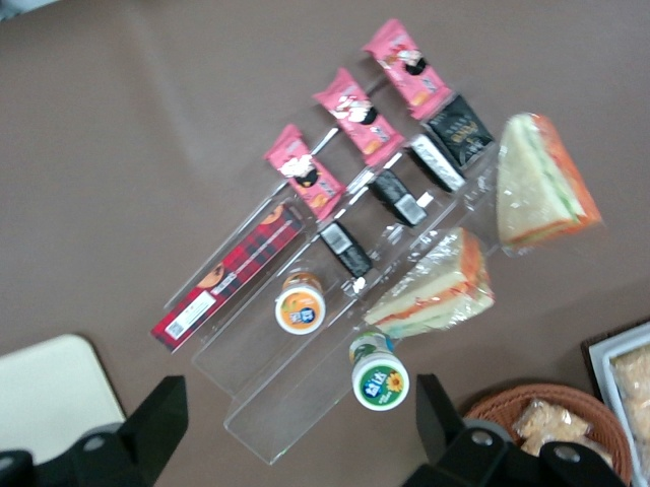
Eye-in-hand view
the longer wedge sandwich at (437, 286) horizontal side vs hand: right
end effector approach offset of the longer wedge sandwich at (437, 286): 21.2cm
